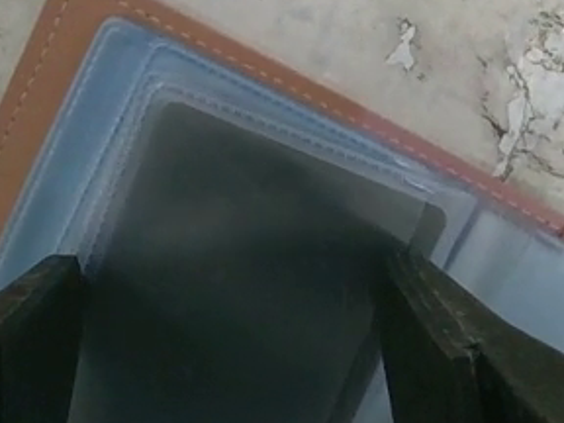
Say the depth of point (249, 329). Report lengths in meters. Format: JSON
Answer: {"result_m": 0.162}
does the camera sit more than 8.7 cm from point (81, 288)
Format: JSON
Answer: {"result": true}
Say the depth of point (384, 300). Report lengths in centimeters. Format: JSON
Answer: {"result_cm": 15.3}
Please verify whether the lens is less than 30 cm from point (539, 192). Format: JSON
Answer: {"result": true}
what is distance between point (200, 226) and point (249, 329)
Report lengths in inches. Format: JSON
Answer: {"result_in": 0.9}
